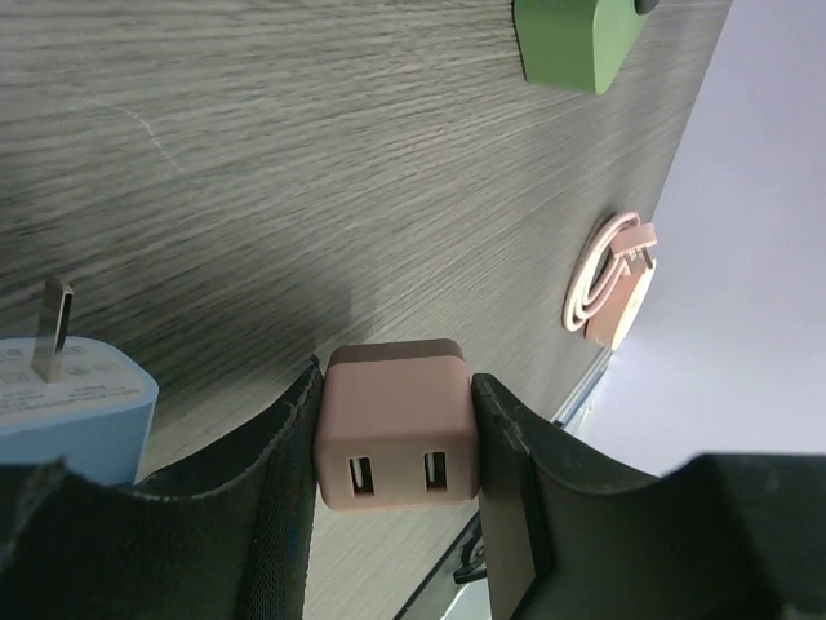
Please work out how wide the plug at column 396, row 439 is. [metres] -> 0.036 m
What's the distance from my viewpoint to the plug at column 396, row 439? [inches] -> 4.5 in
